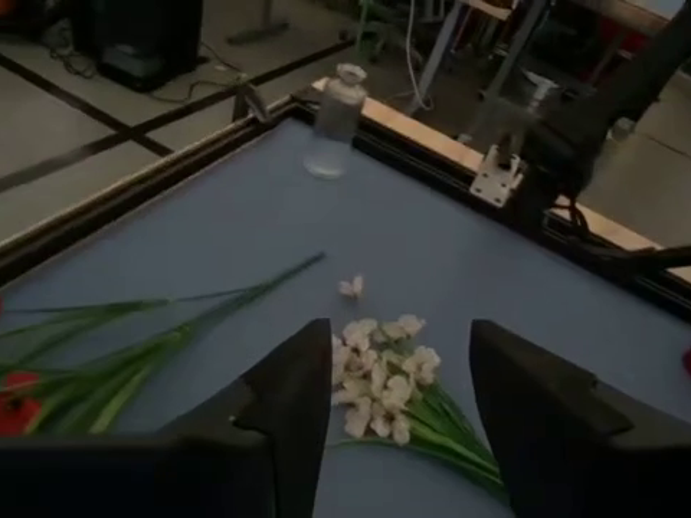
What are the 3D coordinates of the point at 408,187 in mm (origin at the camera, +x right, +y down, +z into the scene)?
(86, -97, 636)

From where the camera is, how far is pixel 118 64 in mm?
2180

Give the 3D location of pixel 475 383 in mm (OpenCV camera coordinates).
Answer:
(28, 27, 100)

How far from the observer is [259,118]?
618 mm

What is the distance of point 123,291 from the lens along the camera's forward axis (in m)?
0.390

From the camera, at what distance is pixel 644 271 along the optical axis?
0.595m

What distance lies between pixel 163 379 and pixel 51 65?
7.838 feet

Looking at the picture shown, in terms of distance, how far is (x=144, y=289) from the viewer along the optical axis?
1.298 feet

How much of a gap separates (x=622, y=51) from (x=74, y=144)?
10.129 ft

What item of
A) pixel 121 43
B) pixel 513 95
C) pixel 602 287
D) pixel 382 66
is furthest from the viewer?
pixel 382 66

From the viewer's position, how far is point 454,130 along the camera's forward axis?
284.0cm

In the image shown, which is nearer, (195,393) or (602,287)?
(195,393)

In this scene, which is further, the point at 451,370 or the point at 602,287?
the point at 602,287

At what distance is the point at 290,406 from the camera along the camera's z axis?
0.067 meters

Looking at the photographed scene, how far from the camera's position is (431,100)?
3.087 m

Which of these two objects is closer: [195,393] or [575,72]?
[195,393]

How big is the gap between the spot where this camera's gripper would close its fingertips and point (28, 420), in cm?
26.0

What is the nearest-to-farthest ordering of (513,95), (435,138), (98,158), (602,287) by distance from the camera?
(602,287) → (435,138) → (98,158) → (513,95)

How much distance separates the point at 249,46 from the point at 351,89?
9.020ft

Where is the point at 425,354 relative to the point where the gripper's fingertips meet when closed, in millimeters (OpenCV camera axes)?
(50, 56, 261)

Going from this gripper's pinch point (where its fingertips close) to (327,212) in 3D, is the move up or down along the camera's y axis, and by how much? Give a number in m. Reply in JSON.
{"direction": "up", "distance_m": 0.074}

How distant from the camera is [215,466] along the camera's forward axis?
4.2cm

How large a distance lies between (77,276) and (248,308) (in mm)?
139

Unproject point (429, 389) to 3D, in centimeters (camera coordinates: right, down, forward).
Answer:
(6.7, 10.4, 36.8)

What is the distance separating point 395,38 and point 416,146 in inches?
124.00

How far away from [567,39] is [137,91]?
8.845ft

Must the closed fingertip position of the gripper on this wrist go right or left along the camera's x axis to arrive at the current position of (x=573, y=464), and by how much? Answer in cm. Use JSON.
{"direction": "right", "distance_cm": 1.7}
